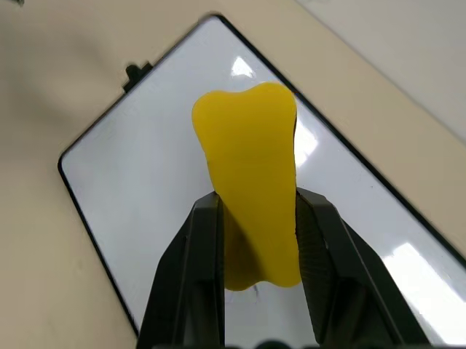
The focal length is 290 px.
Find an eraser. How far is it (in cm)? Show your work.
Location: (251, 174)
Endpoints: (241, 91), (268, 281)
Apparent size = √((268 − 241)² + (281 − 91)²) = 192 px
Actual size ≈ 6.2 cm
Distance from the camera = focal length × actual size ÷ apparent size = 290 × 6.2 ÷ 192 = 9.4 cm
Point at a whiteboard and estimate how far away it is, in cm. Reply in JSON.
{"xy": [139, 195], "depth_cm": 22.9}
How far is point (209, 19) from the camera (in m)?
0.23
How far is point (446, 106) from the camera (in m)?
0.18
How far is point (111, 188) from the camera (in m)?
0.24
